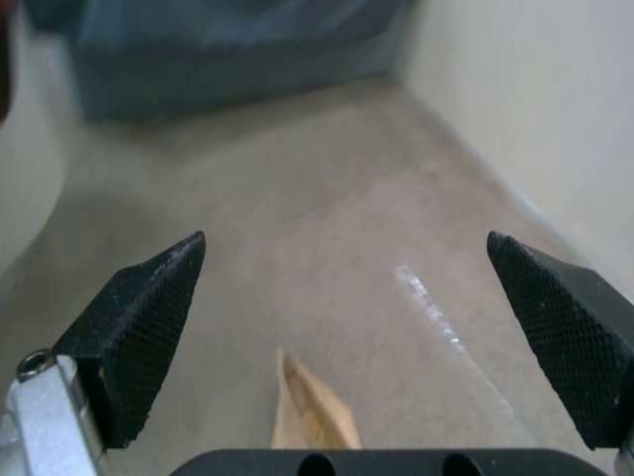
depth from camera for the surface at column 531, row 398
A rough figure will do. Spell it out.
forty-three centimetres
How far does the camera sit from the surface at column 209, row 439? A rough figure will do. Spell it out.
thirty-one centimetres
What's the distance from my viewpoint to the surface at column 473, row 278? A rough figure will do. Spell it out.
fifty-two centimetres
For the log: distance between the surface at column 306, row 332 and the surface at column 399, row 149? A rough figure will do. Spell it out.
thirty-nine centimetres
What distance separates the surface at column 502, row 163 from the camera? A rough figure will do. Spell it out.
seventy-five centimetres
